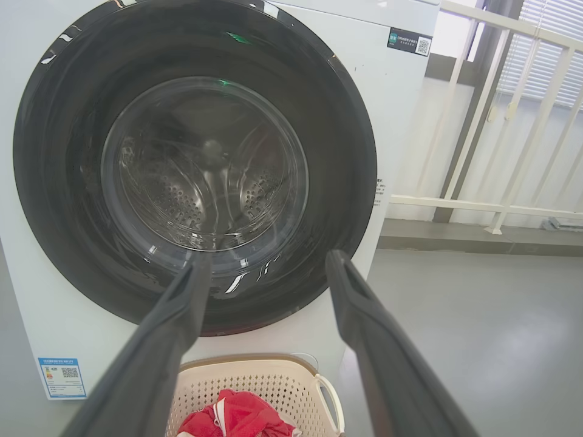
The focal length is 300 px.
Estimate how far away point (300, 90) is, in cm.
37.0
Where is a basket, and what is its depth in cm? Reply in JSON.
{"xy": [277, 377], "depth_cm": 56.3}
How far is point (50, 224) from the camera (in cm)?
38.1
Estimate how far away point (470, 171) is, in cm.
154.1
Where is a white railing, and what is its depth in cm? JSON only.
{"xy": [566, 41], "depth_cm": 122.8}
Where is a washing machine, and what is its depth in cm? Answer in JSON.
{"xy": [190, 122], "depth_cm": 43.0}
